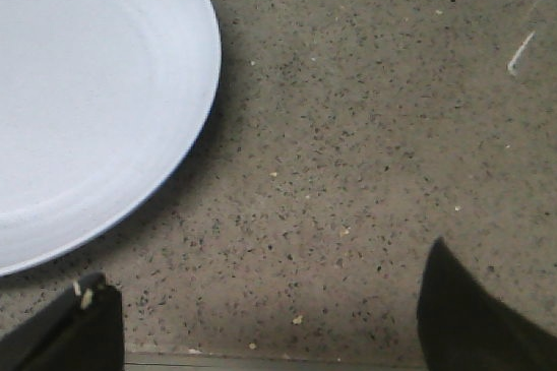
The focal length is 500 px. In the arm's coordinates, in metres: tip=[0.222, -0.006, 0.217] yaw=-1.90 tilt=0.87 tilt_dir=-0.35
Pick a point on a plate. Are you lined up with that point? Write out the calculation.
Plate: pixel (78, 43)
Going straight down, the gripper lands at: (263, 370)
Gap right in the image ~ -0.101 m
Gap up in the image ~ 0.173 m
Image right, in the arm's axes = (cos(yaw), sin(yaw)) = (cos(-1.90), sin(-1.90)) = (-0.323, -0.946)
Image up, in the arm's axes = (-sin(yaw), cos(yaw)) = (0.946, -0.323)
Move = gap right * image right + gap up * image up = -0.101 * (-0.323, -0.946) + 0.173 * (0.946, -0.323) = (0.196, 0.040) m
Goal = tip + move = (0.222, -0.006) + (0.196, 0.040) = (0.418, 0.034) m
Length of the move = sqrt(0.196**2 + 0.040**2) = 0.200 m
Lined up (within 0.02 m)? 0.200 >= 0.02, so no
